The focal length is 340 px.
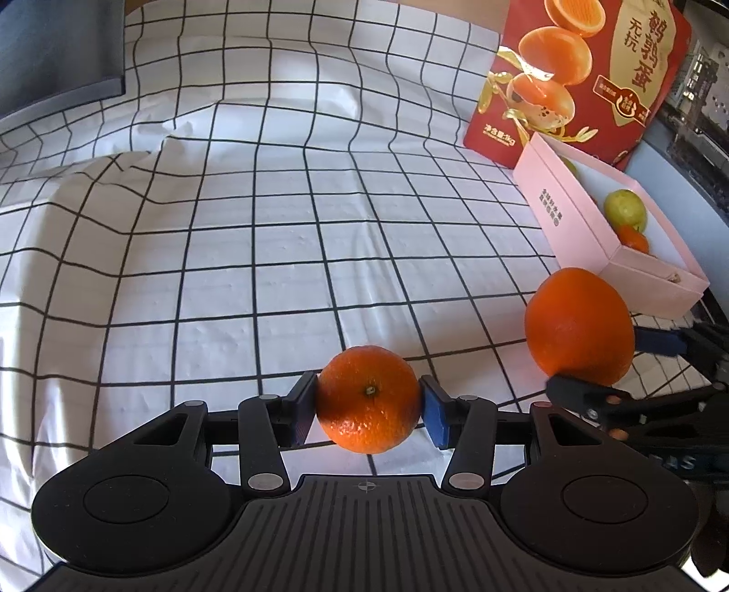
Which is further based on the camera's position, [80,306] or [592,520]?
[80,306]

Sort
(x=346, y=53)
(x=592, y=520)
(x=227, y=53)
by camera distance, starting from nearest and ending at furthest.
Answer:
(x=592, y=520)
(x=227, y=53)
(x=346, y=53)

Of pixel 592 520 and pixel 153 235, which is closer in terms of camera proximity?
pixel 592 520

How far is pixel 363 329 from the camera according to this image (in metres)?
0.196

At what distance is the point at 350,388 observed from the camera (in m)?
0.127

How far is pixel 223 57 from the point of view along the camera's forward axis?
24.5 cm

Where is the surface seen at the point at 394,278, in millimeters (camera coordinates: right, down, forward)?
(19, -15, 225)

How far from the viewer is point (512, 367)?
0.198m

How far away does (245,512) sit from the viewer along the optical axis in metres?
0.050

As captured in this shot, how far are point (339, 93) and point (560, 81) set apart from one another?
24.8 cm

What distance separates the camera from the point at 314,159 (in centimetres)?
30.2

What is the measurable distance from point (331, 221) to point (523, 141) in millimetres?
269

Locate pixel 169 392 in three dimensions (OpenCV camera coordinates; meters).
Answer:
(-0.099, 0.047, 0.149)

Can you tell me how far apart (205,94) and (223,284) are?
216mm

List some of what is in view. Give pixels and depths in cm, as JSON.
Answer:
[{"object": "small mandarin", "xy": [368, 400], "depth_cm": 12.4}]

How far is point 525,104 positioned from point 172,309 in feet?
1.310

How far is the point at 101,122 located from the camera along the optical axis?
239 mm

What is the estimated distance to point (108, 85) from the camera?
16.2cm
